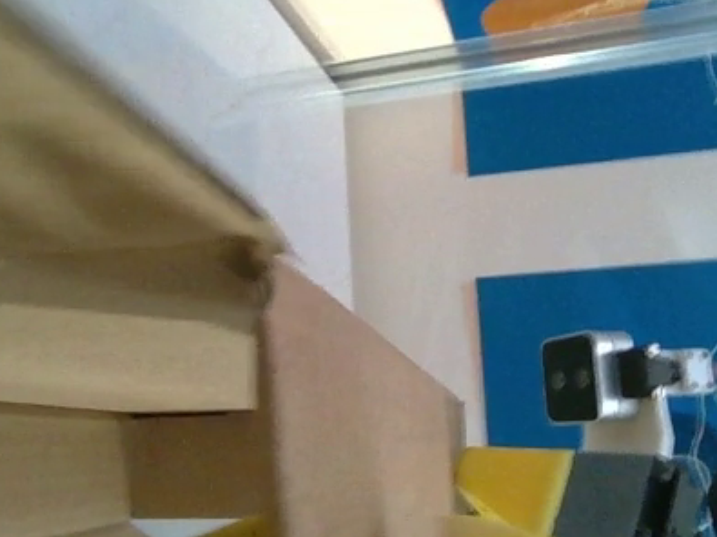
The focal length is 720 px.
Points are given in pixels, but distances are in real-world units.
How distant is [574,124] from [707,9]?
0.163 metres

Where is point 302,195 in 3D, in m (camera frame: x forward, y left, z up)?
(0.626, 0.049, 0.064)

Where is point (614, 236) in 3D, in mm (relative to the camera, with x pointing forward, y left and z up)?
(744, -266, 33)

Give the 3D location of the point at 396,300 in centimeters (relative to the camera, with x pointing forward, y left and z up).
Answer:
(78.6, -4.2, -3.5)

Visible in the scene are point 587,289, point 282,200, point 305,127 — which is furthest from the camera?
point 587,289

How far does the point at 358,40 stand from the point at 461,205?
206 millimetres

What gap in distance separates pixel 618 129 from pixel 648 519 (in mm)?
577

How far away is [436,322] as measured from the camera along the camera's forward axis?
77.4cm

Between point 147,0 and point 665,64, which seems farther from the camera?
point 665,64

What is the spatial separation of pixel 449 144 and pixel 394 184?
0.243 ft

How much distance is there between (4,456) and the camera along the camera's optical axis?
0.831 feet

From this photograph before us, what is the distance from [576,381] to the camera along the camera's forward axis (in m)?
0.329

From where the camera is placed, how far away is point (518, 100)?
78.0cm

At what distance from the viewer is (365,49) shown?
30.21 inches

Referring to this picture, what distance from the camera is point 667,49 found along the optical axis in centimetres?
73.8

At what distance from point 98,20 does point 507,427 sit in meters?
0.568

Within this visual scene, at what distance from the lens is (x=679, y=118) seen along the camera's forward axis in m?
0.739

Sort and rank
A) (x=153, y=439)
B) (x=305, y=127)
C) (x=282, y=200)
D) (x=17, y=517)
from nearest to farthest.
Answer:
1. (x=17, y=517)
2. (x=153, y=439)
3. (x=282, y=200)
4. (x=305, y=127)

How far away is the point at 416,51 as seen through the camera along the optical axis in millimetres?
776

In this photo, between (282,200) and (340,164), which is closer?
(282,200)

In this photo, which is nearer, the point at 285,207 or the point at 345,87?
the point at 285,207

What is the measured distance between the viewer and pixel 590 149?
757 millimetres

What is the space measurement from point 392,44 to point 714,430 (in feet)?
1.672
